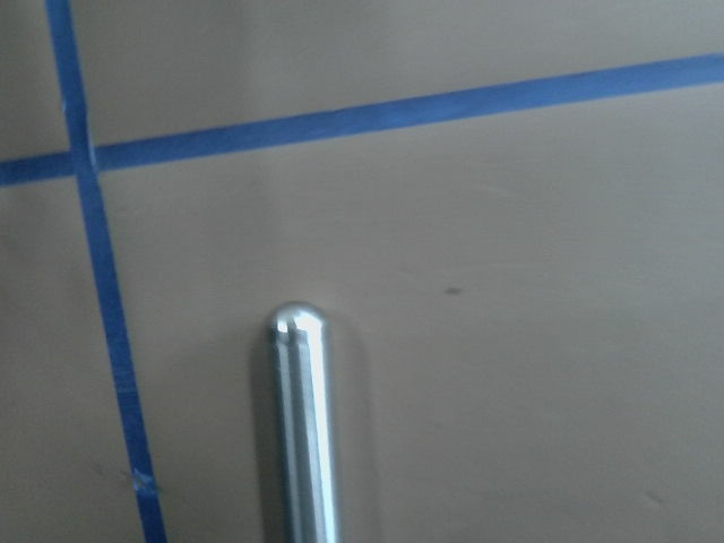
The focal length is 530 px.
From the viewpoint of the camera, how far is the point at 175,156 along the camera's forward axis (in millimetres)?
202

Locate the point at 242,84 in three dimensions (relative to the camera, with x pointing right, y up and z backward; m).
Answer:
(-0.045, 0.071, -0.196)

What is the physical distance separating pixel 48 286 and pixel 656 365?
9.52 inches

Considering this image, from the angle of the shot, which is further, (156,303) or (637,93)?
(156,303)

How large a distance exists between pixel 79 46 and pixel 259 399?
153mm

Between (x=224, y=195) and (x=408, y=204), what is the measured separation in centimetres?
7.1

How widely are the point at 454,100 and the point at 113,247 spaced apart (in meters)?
0.144

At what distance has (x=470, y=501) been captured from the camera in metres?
0.212

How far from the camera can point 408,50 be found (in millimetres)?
189

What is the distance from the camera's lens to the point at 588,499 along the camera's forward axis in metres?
0.208

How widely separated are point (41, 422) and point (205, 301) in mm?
92

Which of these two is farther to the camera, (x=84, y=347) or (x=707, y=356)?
(x=84, y=347)

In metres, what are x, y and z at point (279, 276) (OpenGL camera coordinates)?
(-0.032, -0.001, -0.206)

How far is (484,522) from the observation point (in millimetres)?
213

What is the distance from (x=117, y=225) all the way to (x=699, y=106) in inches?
8.68

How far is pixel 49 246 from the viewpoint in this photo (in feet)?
0.695

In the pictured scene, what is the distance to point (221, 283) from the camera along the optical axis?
208mm

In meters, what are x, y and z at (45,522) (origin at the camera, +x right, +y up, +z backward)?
(-0.139, -0.109, -0.230)

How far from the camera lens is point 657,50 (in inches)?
7.17

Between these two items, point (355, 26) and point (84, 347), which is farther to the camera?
point (84, 347)

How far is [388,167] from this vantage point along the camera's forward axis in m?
0.196
